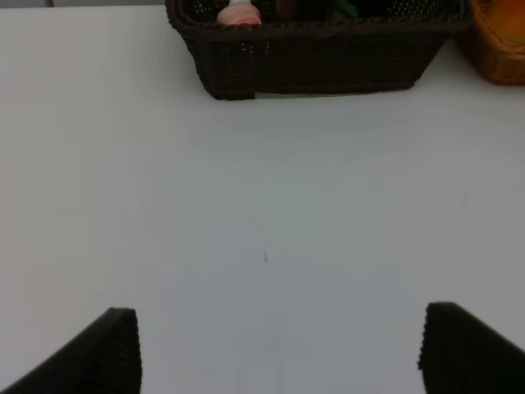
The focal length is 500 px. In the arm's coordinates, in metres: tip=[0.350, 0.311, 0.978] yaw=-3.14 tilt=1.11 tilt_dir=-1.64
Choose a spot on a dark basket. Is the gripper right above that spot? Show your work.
Dark basket: at (320, 57)
Going straight down, the gripper lands: below the picture
Offset right in the picture ≈ 0.077 m
Offset up in the picture ≈ 0.382 m
Picture right, in the arm's axes = (cos(yaw), sin(yaw)) = (cos(-3.14), sin(-3.14)) = (-1.000, -0.002)
Picture up, in the arm's axes = (-sin(yaw), cos(yaw)) = (0.002, -1.000)
Move = offset right * picture right + offset up * picture up = 0.077 * (-1.000, -0.002) + 0.382 * (0.002, -1.000) = (-0.076, -0.382) m
Goal = tip + move = (0.350, 0.311) + (-0.076, -0.382) = (0.274, -0.071) m
Distance to move = sqrt((-0.076)^2 + (-0.382)^2) = 0.389 m
Lined up (within 0.02 m)? 0.389 >= 0.02, so no
